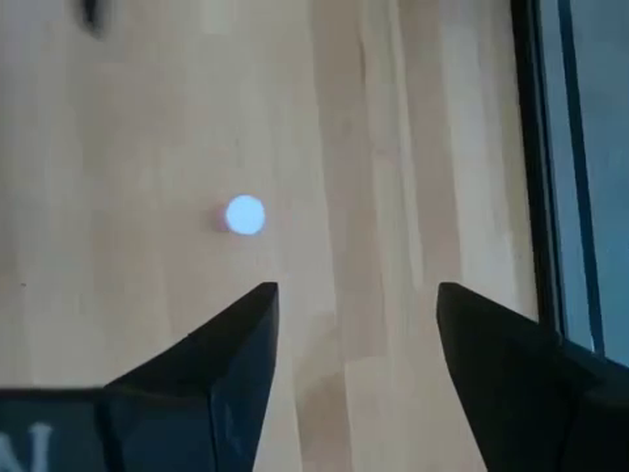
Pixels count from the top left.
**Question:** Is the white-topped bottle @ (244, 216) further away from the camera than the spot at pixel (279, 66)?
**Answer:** no

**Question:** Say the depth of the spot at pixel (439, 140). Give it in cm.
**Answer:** 42.1 cm

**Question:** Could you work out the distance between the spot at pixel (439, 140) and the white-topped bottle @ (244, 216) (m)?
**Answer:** 0.237 m

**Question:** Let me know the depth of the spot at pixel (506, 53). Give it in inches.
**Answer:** 18.0 in

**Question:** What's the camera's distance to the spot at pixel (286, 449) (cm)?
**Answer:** 35.6 cm

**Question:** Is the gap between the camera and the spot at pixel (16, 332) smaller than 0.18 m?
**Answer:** no

